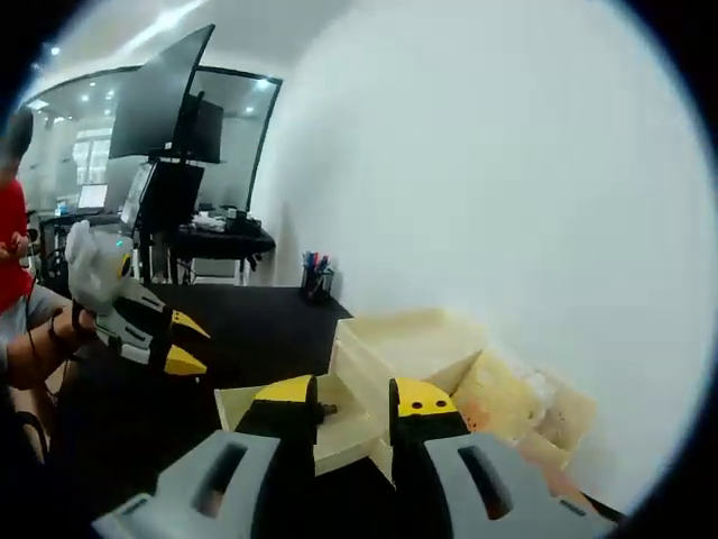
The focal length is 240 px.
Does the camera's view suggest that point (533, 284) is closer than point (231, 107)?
Yes

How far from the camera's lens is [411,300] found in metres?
0.482

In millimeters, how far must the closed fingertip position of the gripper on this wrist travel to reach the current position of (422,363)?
142

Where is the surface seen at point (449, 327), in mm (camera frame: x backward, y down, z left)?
(-361, 96, -153)

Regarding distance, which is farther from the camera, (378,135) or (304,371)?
(378,135)

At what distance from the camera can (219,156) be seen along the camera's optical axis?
104.8cm

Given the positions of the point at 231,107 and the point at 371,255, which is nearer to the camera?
the point at 371,255

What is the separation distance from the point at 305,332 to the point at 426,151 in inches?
18.91

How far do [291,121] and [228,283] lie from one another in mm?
1827

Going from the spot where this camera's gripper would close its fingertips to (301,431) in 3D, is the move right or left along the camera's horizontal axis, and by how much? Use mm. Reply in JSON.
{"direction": "left", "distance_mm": 29}

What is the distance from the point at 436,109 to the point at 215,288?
28.78 inches

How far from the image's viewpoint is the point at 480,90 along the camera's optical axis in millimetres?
315

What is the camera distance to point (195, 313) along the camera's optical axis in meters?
0.453

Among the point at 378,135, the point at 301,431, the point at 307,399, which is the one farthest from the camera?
the point at 378,135

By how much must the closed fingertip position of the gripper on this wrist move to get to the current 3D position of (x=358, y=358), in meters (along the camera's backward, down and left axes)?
(-0.140, 0.051, 0.008)

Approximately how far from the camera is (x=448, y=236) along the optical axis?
40.9cm

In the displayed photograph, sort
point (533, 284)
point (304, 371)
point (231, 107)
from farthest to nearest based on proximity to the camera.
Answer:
point (231, 107)
point (304, 371)
point (533, 284)

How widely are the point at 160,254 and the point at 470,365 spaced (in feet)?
7.529

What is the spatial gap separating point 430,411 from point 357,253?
58.3cm

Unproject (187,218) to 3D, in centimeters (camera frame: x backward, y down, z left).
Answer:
(-97.2, -25.7, 85.3)

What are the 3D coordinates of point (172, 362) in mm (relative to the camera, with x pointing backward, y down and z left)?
(-168, 91, 180)

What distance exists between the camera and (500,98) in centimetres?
28.3

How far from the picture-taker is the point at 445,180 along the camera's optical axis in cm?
41.0

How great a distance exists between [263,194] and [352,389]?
182.6 centimetres

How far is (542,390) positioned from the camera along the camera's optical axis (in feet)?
0.599

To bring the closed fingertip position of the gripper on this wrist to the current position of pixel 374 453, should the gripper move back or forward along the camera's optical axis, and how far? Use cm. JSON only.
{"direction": "forward", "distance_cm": 10.4}

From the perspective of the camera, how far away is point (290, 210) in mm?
1153
